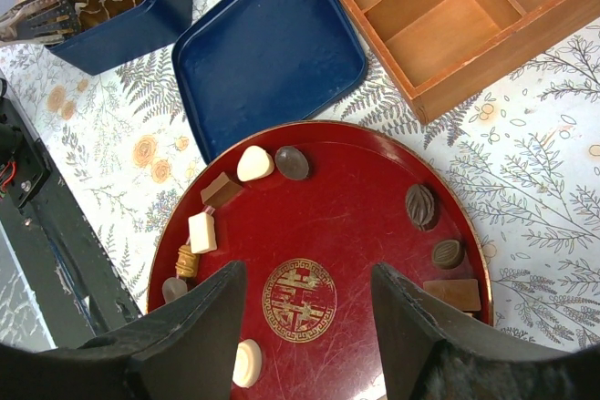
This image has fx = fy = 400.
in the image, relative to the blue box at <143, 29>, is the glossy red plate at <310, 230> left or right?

Right.

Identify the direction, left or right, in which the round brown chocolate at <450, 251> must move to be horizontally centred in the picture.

Left.

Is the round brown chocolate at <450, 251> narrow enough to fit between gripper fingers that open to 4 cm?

Yes.

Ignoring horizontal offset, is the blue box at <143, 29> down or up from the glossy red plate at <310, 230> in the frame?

Up.

